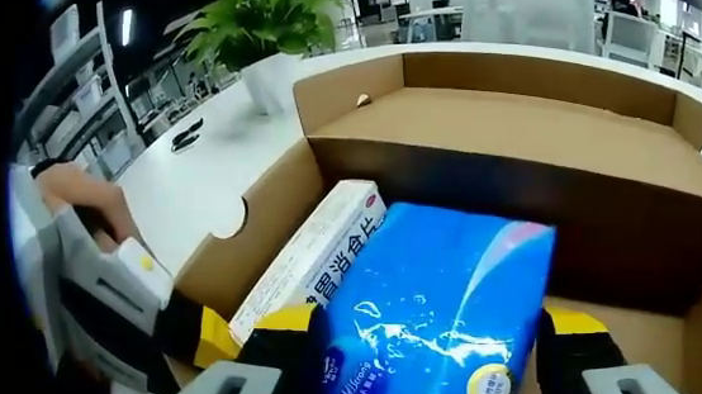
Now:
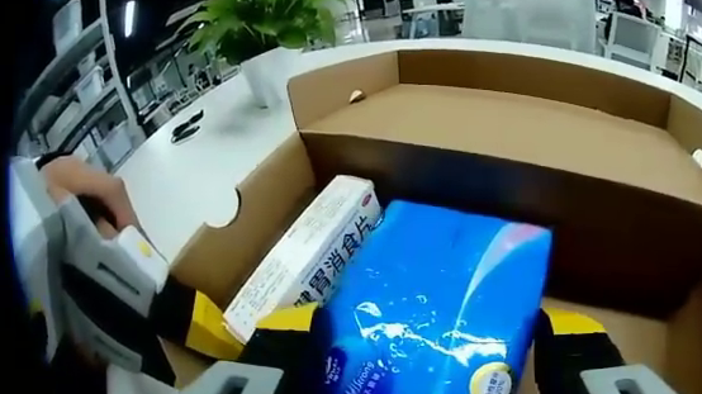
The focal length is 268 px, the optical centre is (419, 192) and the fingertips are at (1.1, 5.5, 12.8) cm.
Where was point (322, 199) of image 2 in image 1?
[326, 203]
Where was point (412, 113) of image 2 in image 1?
[419, 116]
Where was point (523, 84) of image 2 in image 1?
[527, 85]
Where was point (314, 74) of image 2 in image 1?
[321, 77]
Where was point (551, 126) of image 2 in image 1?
[559, 127]
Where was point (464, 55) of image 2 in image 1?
[468, 57]
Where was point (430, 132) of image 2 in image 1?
[436, 134]
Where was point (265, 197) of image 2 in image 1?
[272, 204]
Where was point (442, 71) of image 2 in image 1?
[447, 74]
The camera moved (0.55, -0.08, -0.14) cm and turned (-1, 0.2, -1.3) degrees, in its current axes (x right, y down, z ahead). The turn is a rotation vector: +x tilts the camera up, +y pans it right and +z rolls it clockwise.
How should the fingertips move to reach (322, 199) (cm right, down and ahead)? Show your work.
Same point in image 1: (326, 203)
Lens distortion: small
With the camera's turn undone = (326, 203) rotated by (1, -0.2, 1.3) degrees = (325, 196)
Disparity in x = 325 - 322 = 3 px, too small to triangulate
Estimated depth ≈ 15.4 cm
Right of the camera ≈ -5.9 cm
Down from the camera ≈ 0.4 cm
Offset = (right, down, depth) - fingertips = (-5.9, 0.4, 15.4) - (1.1, 5.5, 12.8) = (-7.0, -5.1, 2.6) cm
If I closed now, would that point be between the fingertips? no
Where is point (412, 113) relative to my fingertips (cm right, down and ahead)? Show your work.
Same point in image 1: (419, 116)
Lens distortion: small
With the camera's turn undone = (419, 116) rotated by (1, -0.2, 1.3) degrees = (420, 111)
Disparity in x = 420 - 412 = 8 px, too small to triangulate
Estimated depth ≈ 18.2 cm
Right of the camera ≈ -0.5 cm
Down from the camera ≈ -5.6 cm
Offset = (right, down, depth) - fingertips = (-0.5, -5.6, 18.2) - (1.1, 5.5, 12.8) = (-1.6, -11.1, 5.4) cm
If I closed now, would that point be between the fingertips? no
